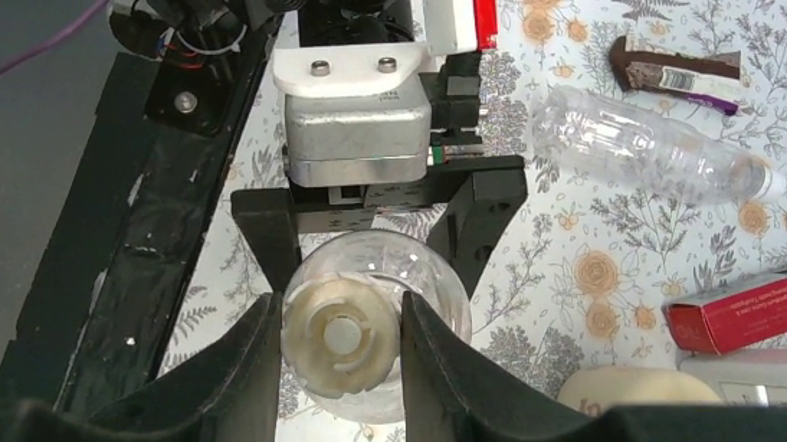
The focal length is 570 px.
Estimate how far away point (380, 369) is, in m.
0.14
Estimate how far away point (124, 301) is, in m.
0.47
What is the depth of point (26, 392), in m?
0.45
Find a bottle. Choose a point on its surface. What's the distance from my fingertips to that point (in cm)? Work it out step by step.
Where the fingertips would meet: pixel (343, 306), depth ≈ 14.9 cm
Bottle: pixel (612, 140), depth ≈ 47.6 cm
Ahead = object depth - fingertip depth = 47.6 - 14.9 = 32.7 cm
Right of the fingertips ≈ 22.4 cm
Down from the fingertips ≈ -9.8 cm
Total distance = √(ahead² + right² + down²) = √(32.7² + 22.4² + (-9.8)²) = 40.8 cm
